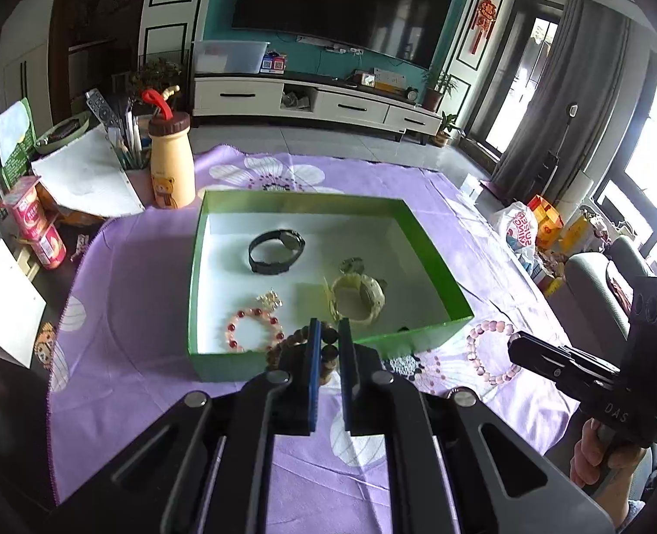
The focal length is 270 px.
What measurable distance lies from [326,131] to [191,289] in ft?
6.432

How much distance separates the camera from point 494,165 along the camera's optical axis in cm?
223.7

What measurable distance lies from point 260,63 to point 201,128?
0.607m

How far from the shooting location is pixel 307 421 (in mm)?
68

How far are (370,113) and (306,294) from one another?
6.416 feet

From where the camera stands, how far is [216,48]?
111.8 cm

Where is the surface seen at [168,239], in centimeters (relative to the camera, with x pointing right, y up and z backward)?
(-21.9, 3.6, -31.6)

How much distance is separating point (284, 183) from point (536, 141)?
2.341 metres

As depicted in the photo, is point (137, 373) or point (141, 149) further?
point (141, 149)

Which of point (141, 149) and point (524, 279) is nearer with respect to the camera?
point (141, 149)

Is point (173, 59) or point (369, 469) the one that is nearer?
point (369, 469)

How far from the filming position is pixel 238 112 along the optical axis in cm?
151.5

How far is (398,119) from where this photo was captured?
6.243ft

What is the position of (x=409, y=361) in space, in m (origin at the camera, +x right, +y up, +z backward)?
(0.093, -0.109, -0.286)

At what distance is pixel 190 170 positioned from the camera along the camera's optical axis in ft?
1.126

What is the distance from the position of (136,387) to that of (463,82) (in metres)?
3.058

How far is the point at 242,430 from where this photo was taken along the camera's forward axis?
0.187 ft

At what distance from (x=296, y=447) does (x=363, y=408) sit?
0.182 m

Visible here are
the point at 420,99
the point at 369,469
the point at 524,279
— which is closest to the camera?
the point at 369,469

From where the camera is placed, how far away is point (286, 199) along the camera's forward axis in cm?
32.8

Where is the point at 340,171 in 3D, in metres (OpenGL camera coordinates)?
(0.026, 0.203, -0.542)

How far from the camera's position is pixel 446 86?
1.928 metres

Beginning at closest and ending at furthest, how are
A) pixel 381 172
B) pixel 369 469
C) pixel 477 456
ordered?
pixel 477 456
pixel 369 469
pixel 381 172
